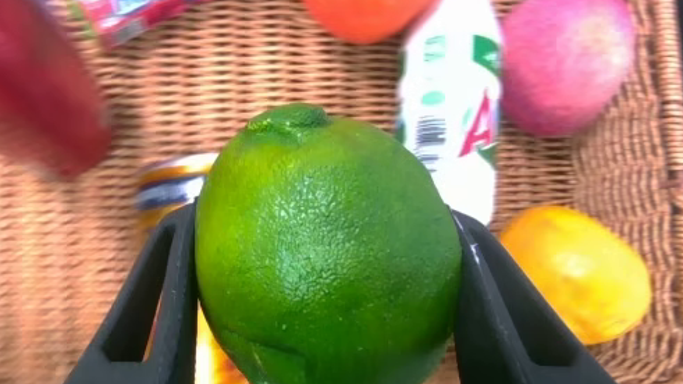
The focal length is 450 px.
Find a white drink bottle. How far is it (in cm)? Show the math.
Location: (447, 91)
Edge pixels: (399, 102), (499, 106)
Apparent span = √((499 - 399)² + (106 - 102)²) = 100 px
Physical span ≈ 4.6 cm
Depth = focal length × physical span / apparent span = 450 × 4.6 / 100 = 20.7 cm
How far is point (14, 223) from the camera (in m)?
0.22
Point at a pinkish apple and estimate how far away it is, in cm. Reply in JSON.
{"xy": [565, 60], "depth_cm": 21.2}
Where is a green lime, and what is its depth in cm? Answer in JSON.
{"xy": [327, 259], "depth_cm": 8.9}
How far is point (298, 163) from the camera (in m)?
0.09
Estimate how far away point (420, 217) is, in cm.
9.8
